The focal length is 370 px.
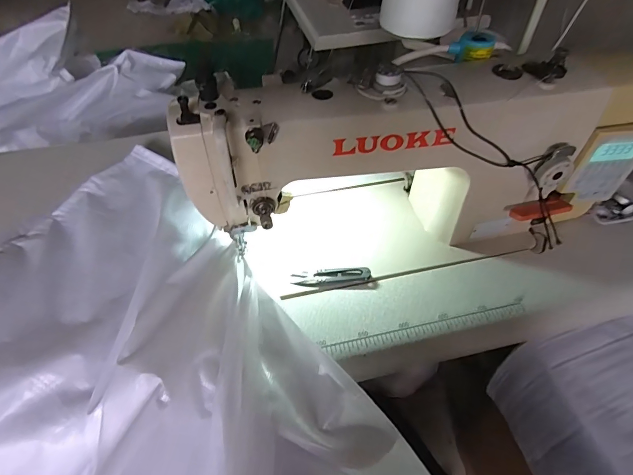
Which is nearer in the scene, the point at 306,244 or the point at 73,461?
the point at 73,461

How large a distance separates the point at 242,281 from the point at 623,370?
63.0cm

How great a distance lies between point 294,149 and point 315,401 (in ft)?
0.837

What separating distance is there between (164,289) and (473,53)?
1.497 feet

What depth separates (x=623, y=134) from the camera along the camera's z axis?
1.381 feet

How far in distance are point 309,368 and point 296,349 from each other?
0.027 meters

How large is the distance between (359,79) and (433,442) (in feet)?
3.411

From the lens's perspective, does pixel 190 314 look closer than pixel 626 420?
Yes

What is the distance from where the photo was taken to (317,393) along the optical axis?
385 mm

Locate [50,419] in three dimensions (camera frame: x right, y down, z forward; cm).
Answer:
(-26.8, 18.4, 37.6)

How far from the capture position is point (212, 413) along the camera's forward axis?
36.9 centimetres

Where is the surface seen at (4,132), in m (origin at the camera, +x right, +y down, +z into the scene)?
(-0.908, -0.307, 1.087)

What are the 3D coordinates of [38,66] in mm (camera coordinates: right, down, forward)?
(-850, -521, 1140)

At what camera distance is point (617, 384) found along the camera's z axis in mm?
597

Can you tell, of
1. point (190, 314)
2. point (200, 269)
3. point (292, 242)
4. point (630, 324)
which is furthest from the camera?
point (630, 324)

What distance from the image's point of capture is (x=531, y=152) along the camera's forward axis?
42.6 cm

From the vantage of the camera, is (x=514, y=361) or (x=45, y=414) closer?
(x=45, y=414)

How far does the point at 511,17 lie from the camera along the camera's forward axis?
1.059 m

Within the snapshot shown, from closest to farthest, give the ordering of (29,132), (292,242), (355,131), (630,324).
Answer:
(355,131), (292,242), (630,324), (29,132)

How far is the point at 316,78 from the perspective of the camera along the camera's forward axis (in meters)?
0.375

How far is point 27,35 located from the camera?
1.166 m

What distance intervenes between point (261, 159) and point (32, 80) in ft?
3.952

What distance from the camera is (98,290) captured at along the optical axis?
47.0 centimetres
